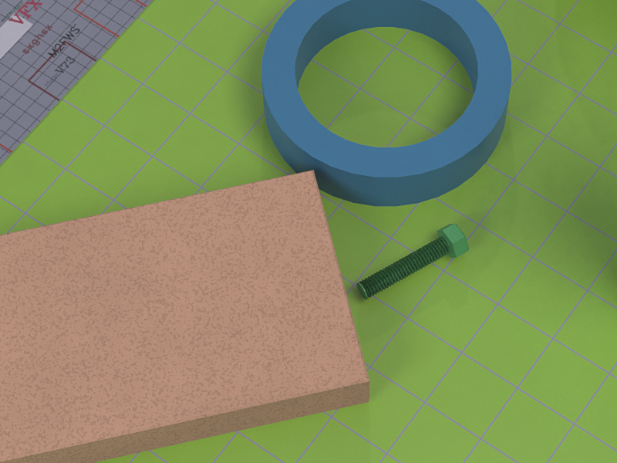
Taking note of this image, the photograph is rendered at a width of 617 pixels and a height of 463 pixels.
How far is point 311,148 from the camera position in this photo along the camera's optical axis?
0.703m

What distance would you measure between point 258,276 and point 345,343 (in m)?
0.044

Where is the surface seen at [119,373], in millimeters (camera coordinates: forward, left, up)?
(660, 72, -54)

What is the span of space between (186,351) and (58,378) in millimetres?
49

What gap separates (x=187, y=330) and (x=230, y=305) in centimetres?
1.9

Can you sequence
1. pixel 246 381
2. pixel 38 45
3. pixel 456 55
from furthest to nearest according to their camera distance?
pixel 38 45
pixel 456 55
pixel 246 381

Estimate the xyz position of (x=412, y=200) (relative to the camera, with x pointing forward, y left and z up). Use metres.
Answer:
(0.714, -0.043, 0.013)

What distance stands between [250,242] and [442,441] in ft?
0.355

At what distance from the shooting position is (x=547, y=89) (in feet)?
2.436

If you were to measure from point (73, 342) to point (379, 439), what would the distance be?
0.123m

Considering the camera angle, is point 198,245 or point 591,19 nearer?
point 198,245

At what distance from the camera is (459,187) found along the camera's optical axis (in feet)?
2.365

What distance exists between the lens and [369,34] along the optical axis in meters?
0.758

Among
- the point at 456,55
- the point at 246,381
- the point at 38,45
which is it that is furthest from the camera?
the point at 38,45

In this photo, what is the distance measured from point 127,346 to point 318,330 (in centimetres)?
7.4

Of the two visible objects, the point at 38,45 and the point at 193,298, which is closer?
the point at 193,298

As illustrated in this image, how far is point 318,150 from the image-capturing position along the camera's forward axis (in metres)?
0.702

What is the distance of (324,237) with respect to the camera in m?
0.686

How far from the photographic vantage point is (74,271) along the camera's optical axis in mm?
681

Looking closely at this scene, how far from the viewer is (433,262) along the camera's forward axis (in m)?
0.699

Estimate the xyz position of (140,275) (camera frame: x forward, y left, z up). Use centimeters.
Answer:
(67.9, 6.6, -1.7)

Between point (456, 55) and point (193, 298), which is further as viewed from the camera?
point (456, 55)

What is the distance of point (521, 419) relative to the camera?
2.203 feet
